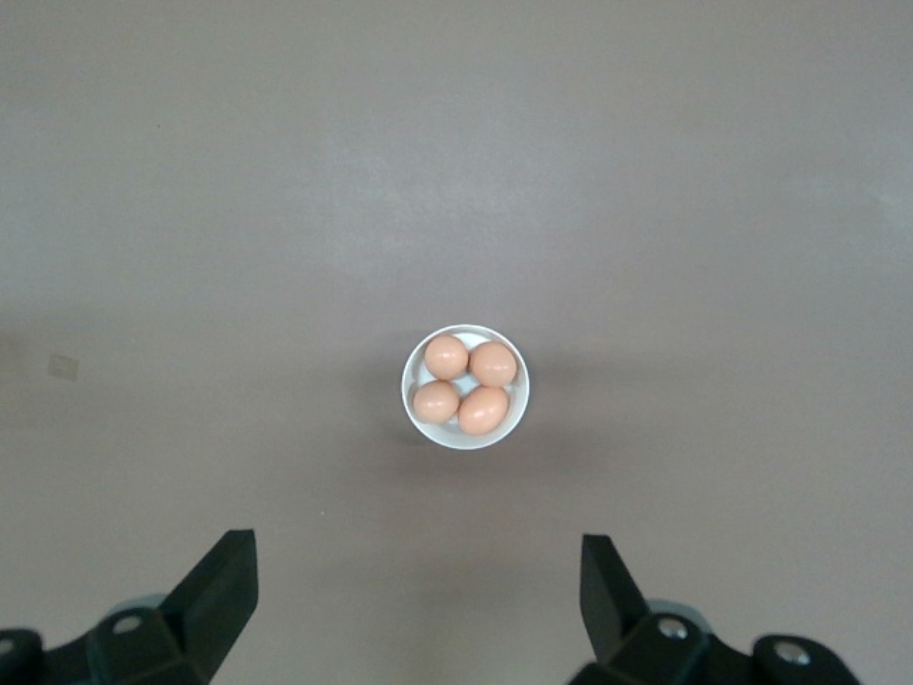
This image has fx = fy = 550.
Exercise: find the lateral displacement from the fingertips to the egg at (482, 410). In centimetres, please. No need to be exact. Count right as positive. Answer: 4
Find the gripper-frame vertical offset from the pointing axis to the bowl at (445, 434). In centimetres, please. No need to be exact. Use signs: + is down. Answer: 7
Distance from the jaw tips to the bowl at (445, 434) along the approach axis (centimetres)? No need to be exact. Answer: 36
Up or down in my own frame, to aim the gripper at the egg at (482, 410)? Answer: down
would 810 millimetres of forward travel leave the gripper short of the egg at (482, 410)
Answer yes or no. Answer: No.
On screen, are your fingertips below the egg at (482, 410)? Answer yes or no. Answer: Yes.
